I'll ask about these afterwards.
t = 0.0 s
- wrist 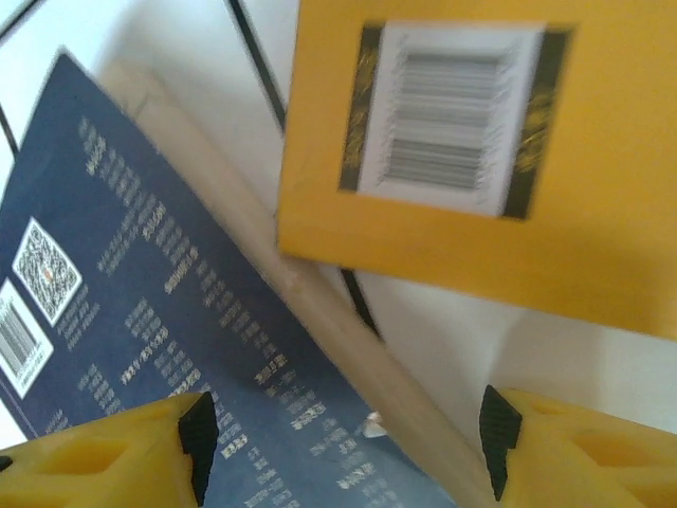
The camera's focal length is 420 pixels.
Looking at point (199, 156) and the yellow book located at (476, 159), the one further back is point (199, 156).
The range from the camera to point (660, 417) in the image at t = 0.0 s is 8.7 centimeters.
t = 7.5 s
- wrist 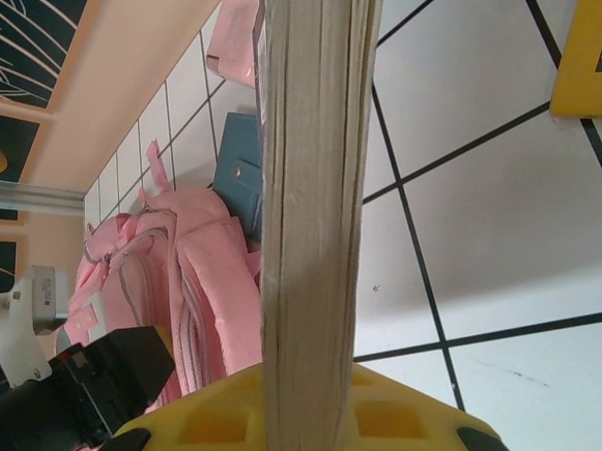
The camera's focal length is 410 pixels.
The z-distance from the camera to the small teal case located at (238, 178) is 36.8 centimeters.
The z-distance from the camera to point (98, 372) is 25.6 centimeters.
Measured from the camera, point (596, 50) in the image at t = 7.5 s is 17.6 centimeters away.
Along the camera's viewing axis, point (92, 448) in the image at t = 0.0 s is 7.0 centimeters out.
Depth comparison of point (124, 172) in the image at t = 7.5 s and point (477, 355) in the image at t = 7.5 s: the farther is point (124, 172) in the image at t = 7.5 s.
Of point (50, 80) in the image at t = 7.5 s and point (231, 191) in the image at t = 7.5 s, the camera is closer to point (231, 191) in the image at t = 7.5 s.
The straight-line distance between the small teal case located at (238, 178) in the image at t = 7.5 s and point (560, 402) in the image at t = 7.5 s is 28.1 centimeters.
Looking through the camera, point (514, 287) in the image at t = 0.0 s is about 8.2 centimeters away.
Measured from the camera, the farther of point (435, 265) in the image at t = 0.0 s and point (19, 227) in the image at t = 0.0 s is point (19, 227) in the image at t = 0.0 s.
